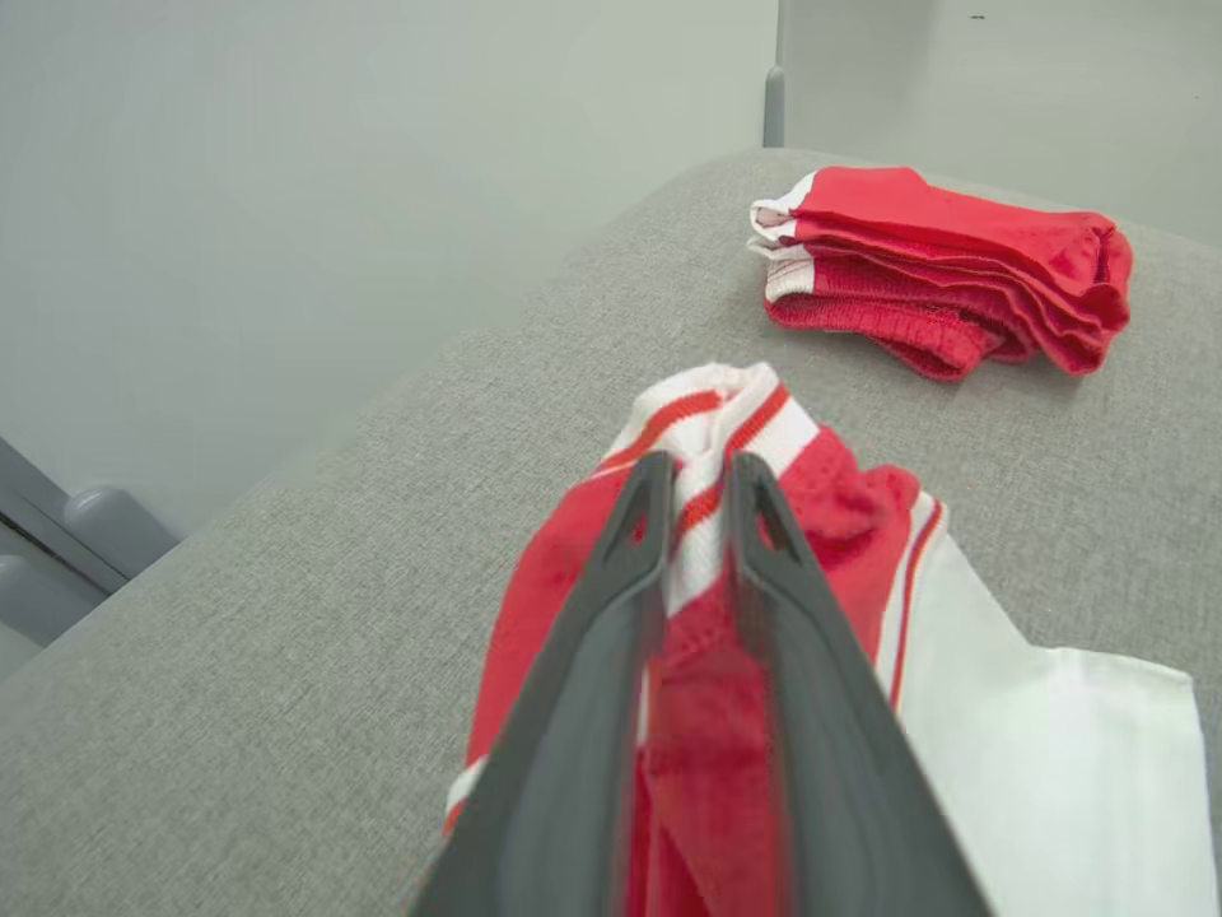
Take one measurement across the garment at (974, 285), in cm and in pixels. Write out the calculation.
Real span ≈ 15.4 cm
Endpoints: (754, 233), (1126, 322)
Span in pixels = √((1126 − 754)² + (322 − 233)²) = 382 px
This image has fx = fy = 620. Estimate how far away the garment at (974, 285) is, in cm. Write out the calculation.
Distance = focal length × real span / span in pixels = 620 × 15.4 / 382 = 25.0 cm
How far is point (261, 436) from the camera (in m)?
0.511
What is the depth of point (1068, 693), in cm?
17.8
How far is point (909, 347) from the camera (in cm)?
26.8
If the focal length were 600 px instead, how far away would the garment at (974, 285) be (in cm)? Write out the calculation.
Distance = focal length × real span / span in pixels = 600 × 15.4 / 382 = 24.2 cm
